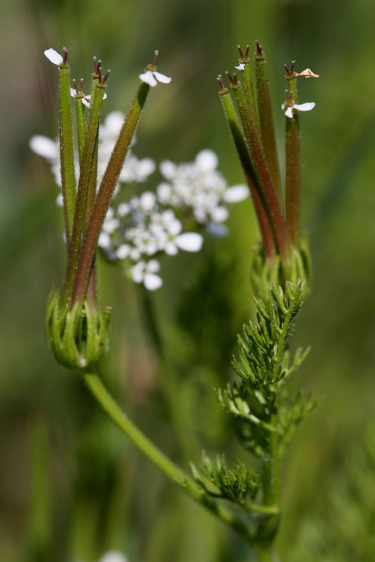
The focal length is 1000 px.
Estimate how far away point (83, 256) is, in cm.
12.9
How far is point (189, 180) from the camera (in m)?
0.174
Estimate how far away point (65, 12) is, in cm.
20.5
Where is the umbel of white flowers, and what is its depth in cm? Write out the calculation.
Position in the image: (151, 209)
Opposite edges: (30, 145), (225, 232)
Apparent size = sqrt((225 - 30)^2 + (232 - 145)^2) = 214 px
True size ≈ 3.6 cm
Distance = focal length * true size / apparent size = 1000 * 3.6 / 214 = 16.8 cm
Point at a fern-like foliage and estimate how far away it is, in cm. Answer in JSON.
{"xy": [226, 480], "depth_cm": 12.9}
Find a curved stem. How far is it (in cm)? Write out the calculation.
Position in the image: (160, 455)
Opposite edges: (82, 374), (253, 543)
Apparent size = sqrt((253 - 82)^2 + (543 - 374)^2) = 240 px
True size ≈ 3.3 cm
Distance = focal length * true size / apparent size = 1000 * 3.3 / 240 = 13.8 cm
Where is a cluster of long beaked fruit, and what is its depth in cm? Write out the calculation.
Position in the image: (87, 211)
Opposite edges: (71, 367), (100, 63)
Apparent size = sqrt((100 - 71)^2 + (367 - 63)^2) = 305 px
True size ≈ 3.9 cm
Distance = focal length * true size / apparent size = 1000 * 3.9 / 305 = 12.8 cm
